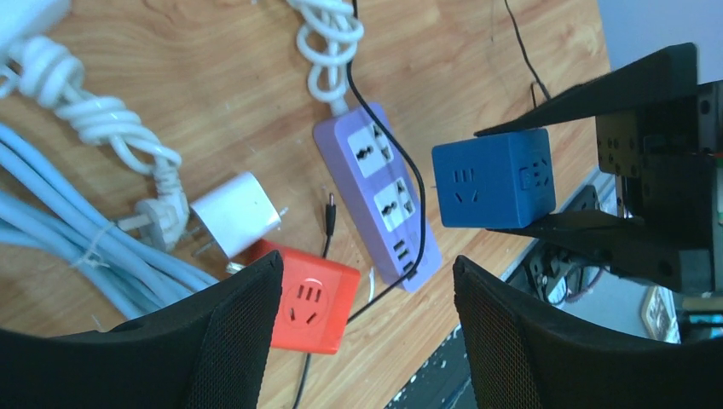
Operator: Suppose a grasp at the current spot misses the blue cube socket. Seen from the camera, which side of the empty grasp is the blue cube socket on, left or right?
[A] left
[B] right
Robot: B
Operator: If this photo were placed immediately to the left of another photo, would the blue cube socket be closer to the join than to this photo's outer edge?
[A] yes
[B] no
Robot: A
